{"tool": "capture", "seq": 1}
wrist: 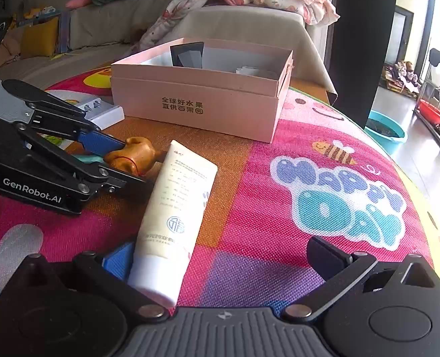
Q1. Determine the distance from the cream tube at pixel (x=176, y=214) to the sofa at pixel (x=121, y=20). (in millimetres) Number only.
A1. 1362

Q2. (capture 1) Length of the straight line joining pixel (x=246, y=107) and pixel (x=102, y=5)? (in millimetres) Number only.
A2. 1373

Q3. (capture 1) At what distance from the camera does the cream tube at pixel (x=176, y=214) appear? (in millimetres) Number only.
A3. 132

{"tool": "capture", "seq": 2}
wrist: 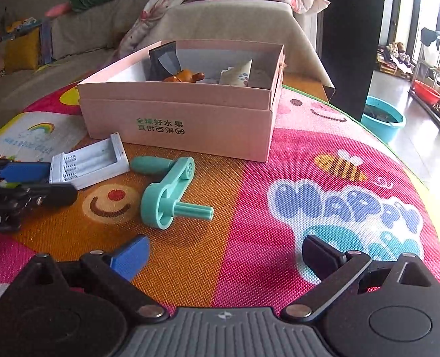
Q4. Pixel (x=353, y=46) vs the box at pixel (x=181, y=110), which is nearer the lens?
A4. box at pixel (x=181, y=110)

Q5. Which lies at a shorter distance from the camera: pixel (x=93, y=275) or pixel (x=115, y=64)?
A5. pixel (x=93, y=275)

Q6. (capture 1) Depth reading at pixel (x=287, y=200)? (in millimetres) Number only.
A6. 191

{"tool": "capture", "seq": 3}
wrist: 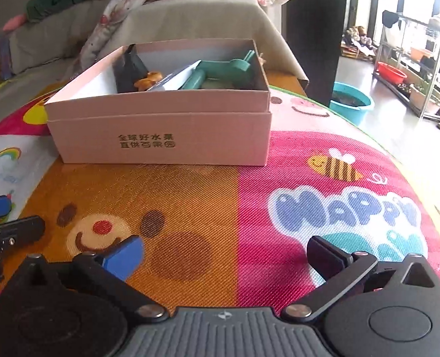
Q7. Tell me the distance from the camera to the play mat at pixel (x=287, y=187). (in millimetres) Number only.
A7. 191

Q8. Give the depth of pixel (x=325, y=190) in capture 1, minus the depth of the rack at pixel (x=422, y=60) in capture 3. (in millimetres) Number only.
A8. -1107

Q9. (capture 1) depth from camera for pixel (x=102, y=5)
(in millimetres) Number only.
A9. 1027

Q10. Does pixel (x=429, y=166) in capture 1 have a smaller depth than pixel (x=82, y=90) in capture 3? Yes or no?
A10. No.

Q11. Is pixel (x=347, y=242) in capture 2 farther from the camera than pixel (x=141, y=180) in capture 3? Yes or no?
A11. No.

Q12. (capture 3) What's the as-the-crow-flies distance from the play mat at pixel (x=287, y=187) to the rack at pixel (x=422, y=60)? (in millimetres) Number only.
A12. 2110

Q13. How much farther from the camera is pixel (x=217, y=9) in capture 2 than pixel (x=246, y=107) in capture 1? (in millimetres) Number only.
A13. 154

